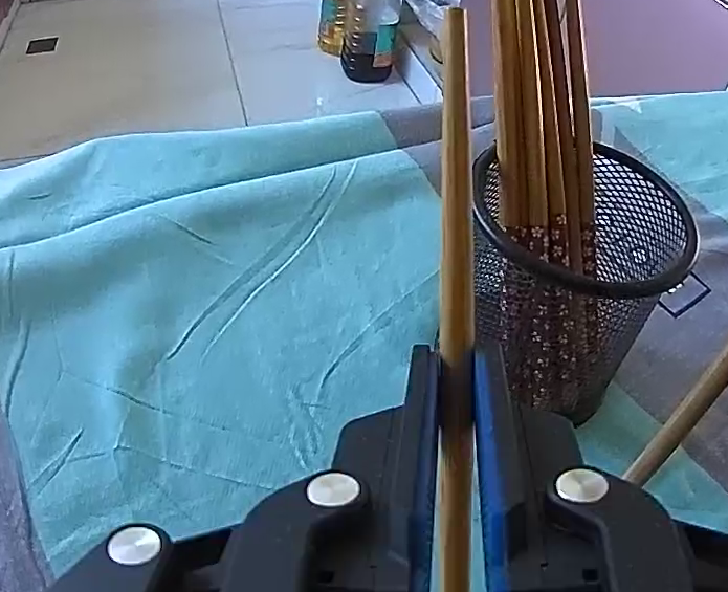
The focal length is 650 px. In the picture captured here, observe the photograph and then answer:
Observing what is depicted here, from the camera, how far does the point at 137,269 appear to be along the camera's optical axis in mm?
291

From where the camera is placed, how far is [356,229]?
32.9cm

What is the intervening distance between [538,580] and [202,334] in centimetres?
22.6

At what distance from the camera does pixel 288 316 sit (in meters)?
0.29

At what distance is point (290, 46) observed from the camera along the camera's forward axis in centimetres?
199.3

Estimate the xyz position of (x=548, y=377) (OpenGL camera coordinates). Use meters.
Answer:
(0.070, -0.032, -0.240)

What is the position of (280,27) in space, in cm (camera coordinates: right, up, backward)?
(-30.9, 91.2, -208.5)

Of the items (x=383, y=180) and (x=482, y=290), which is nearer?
(x=482, y=290)

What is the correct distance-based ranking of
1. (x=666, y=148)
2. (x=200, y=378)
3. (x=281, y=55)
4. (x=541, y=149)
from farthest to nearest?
(x=281, y=55)
(x=666, y=148)
(x=200, y=378)
(x=541, y=149)

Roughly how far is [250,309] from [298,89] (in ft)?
5.42

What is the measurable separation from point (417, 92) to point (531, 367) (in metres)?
1.71

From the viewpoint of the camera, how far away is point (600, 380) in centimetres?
24.6

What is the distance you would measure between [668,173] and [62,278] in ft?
1.24

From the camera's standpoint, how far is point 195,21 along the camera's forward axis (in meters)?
2.07

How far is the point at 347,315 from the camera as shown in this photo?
0.960 ft

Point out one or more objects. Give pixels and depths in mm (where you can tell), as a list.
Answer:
- cup (587, 276)
- cloth (79, 276): 282 mm

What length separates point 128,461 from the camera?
0.758ft

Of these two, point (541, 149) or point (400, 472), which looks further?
point (541, 149)
